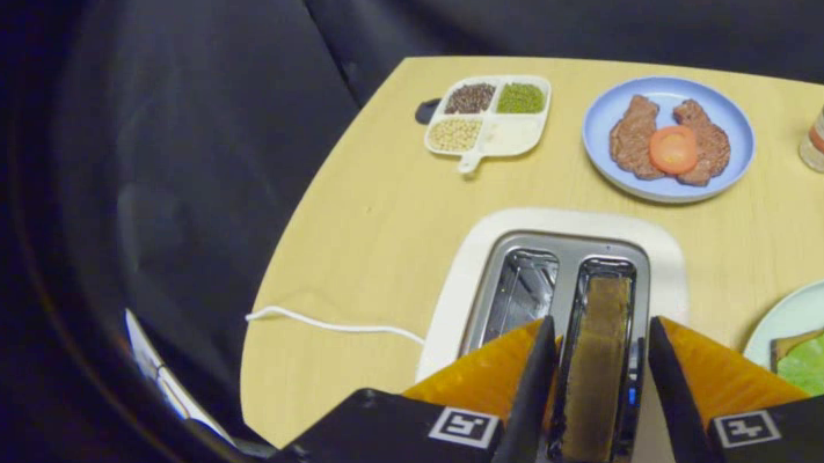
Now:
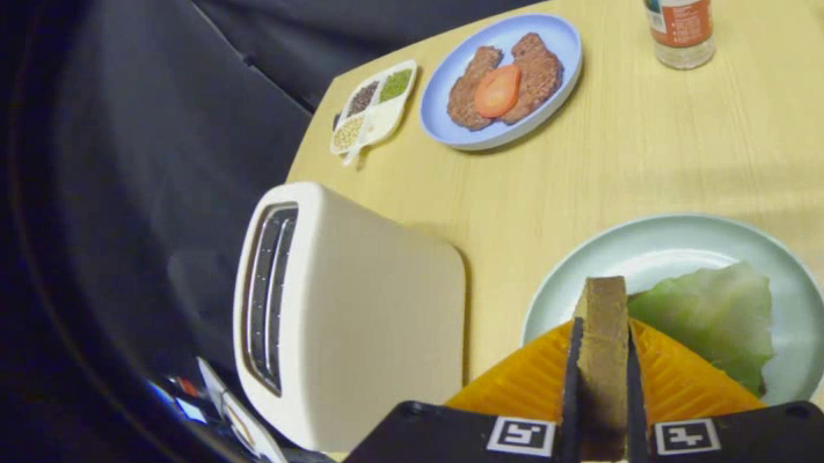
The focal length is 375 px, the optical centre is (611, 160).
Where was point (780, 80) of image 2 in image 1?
out of view
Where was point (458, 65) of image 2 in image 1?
[615, 106]
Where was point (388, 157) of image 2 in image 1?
[515, 177]
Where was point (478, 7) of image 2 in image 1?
[599, 44]
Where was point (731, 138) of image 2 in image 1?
out of view
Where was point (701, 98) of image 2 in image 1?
out of view
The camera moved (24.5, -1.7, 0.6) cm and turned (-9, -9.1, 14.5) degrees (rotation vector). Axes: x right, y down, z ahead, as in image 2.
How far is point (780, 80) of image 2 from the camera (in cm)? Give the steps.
In image 1: out of view, so can't triangulate
Depth ≈ 32.9 cm
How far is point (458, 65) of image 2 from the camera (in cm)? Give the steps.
In image 1: (615, 106)
Lens distortion: too large to triangulate
Depth ≈ 44.1 cm
